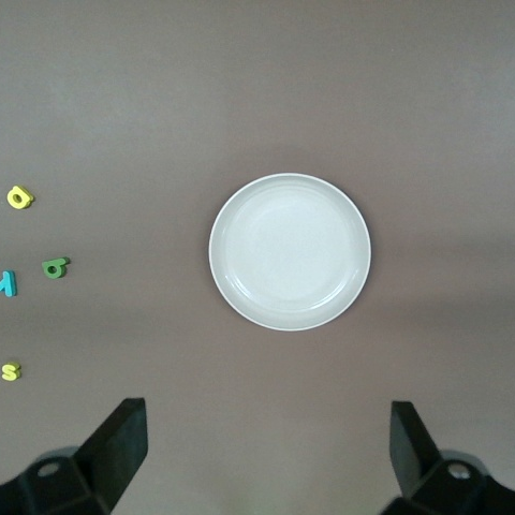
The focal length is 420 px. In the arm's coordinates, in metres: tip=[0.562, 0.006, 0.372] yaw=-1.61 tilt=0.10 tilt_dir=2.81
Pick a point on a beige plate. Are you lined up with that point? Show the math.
Beige plate: at (290, 250)
Going straight down, the gripper lands at: (296, 245)
Offset right in the picture: about -0.008 m
Offset up in the picture: about -0.006 m
Picture right, in the arm's axes = (cos(yaw), sin(yaw)) = (cos(-1.61), sin(-1.61)) = (-0.039, -0.999)
Picture up, in the arm's axes = (-sin(yaw), cos(yaw)) = (0.999, -0.039)
Move = offset right * picture right + offset up * picture up = -0.008 * (-0.039, -0.999) + (-0.006) * (0.999, -0.039) = (-0.006, 0.008) m
Goal = tip + move = (0.562, 0.006) + (-0.006, 0.008) = (0.556, 0.014) m
Length of the move = sqrt((-0.006)^2 + 0.008^2) = 0.010 m
Lined up (within 0.02 m)? 0.010 < 0.02, so yes
